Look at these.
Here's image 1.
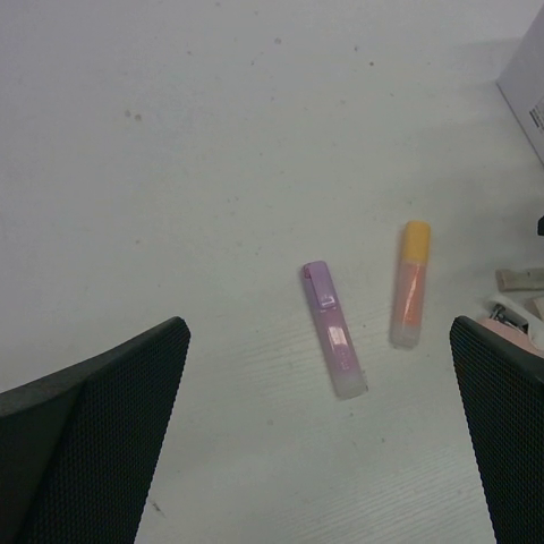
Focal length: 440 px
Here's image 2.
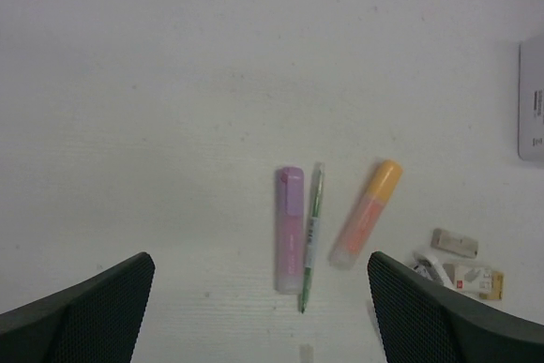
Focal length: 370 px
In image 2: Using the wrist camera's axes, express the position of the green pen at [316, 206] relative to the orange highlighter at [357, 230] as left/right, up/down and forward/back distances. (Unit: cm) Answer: 4.0 centimeters to the left; 2.3 centimeters up; 0.2 centimeters back
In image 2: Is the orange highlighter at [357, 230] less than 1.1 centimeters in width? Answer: no
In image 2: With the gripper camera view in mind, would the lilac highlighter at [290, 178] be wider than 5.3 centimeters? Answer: no
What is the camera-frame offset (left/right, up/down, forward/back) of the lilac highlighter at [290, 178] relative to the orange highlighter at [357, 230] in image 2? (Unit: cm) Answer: 6.5 centimeters to the left; 4.7 centimeters up; 2.1 centimeters back
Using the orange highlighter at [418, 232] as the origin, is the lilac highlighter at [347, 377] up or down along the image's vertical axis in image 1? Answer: down
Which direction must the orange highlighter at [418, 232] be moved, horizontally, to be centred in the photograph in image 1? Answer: left
